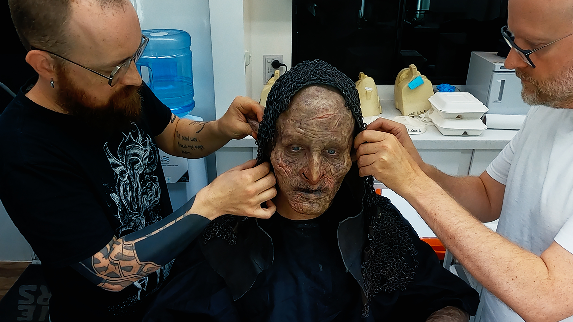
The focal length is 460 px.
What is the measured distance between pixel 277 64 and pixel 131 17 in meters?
2.07

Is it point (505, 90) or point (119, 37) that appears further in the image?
point (505, 90)

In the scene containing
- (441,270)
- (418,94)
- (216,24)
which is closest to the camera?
(441,270)

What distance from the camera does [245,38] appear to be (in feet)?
8.74

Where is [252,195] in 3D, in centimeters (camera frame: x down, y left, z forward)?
(8, 8, 104)

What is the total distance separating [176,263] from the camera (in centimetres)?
137

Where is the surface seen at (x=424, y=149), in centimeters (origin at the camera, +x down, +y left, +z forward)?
(-7, -79, 268)

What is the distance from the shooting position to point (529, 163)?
1169 millimetres

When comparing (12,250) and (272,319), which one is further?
(12,250)

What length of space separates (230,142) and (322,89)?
161 cm

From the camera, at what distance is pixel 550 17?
94cm

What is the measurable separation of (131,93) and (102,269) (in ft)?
1.45

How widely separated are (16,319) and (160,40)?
1.86 m

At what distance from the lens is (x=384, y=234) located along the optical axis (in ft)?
3.89

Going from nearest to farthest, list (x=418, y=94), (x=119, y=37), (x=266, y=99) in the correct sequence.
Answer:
(x=119, y=37)
(x=266, y=99)
(x=418, y=94)

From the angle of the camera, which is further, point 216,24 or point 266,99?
point 216,24

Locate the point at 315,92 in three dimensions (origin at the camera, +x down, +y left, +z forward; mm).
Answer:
(-158, -66, 1061)

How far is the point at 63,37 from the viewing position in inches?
39.6

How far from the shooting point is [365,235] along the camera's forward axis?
1.19 m

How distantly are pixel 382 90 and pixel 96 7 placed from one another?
2.53m

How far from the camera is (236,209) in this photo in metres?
1.05

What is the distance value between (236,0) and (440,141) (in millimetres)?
1368

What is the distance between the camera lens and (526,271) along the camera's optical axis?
884 millimetres
